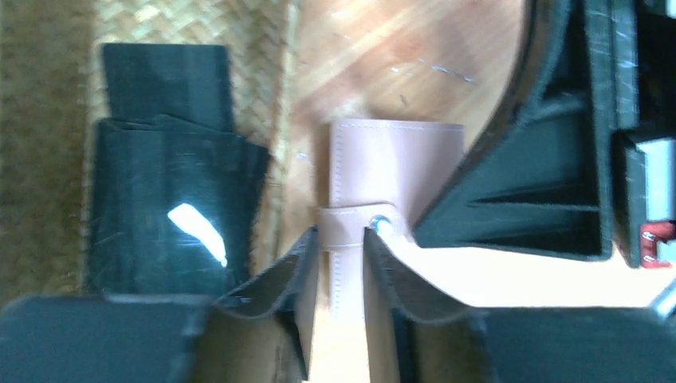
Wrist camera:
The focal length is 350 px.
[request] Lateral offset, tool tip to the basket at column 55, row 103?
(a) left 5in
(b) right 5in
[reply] a
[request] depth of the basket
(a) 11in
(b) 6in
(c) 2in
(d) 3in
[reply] b
